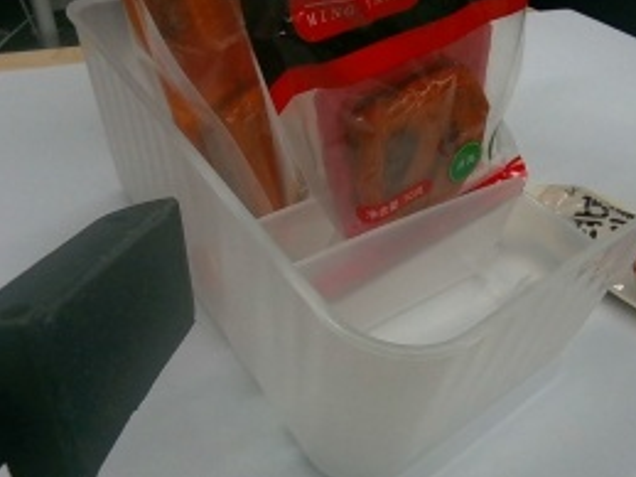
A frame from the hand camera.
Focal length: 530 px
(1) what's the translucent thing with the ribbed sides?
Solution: a plastic storage bin
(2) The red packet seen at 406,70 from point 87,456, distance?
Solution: 13.2 centimeters.
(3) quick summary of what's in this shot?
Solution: A translucent plastic bin with a divider holds sealed food packets on a white surface, with a dark gripper finger at the left and part of another packet at the right edge.
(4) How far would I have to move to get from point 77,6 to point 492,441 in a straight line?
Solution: 25.1 centimeters.
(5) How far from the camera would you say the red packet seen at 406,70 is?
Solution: 16.1 centimeters.
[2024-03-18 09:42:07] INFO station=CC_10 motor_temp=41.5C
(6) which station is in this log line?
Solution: CC_10
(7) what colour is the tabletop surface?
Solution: white
